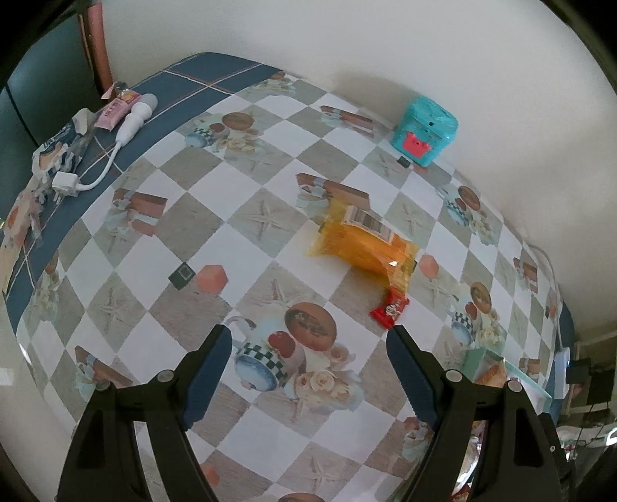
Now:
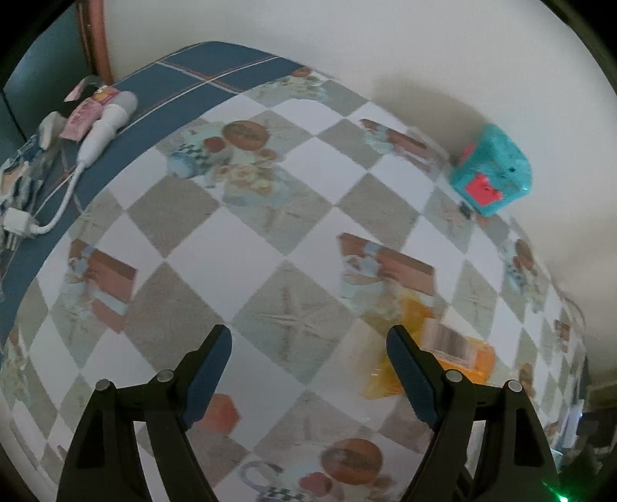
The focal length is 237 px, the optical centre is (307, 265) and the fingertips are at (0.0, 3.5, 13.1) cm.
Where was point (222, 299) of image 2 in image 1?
[222, 208]
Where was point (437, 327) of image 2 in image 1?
[355, 210]
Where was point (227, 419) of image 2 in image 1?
[219, 283]
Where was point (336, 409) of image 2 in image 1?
[294, 277]
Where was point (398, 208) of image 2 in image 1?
[341, 159]
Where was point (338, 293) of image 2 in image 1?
[295, 204]
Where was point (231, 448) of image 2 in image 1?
[220, 304]
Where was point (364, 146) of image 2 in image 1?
[320, 123]
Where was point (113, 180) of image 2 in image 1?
[146, 151]
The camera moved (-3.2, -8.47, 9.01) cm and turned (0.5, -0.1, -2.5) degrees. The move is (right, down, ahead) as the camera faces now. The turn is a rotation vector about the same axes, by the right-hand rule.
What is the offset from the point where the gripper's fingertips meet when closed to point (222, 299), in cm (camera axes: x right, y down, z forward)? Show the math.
Same point in image 1: (222, 208)
Lens distortion: too large to triangulate
Depth by eye ≈ 14.9 cm
Right of the camera ≈ -5.7 cm
Down from the camera ≈ 2.2 cm
Offset = (right, down, depth) − fingertips = (-5.7, 2.2, 14.9) − (0.0, 3.5, 13.1) = (-5.7, -1.3, 1.8) cm
Is that point where the fingertips would close? no
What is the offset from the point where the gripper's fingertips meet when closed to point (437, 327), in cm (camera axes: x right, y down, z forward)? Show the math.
Same point in image 1: (355, 210)
Lens distortion: too large to triangulate
Depth by eye ≈ 12.5 cm
Right of the camera ≈ 7.9 cm
Down from the camera ≈ 3.7 cm
Offset = (right, down, depth) − fingertips = (7.9, 3.7, 12.5) − (0.0, 3.5, 13.1) = (7.9, 0.2, -0.6) cm
Is that point where the fingertips would close? no
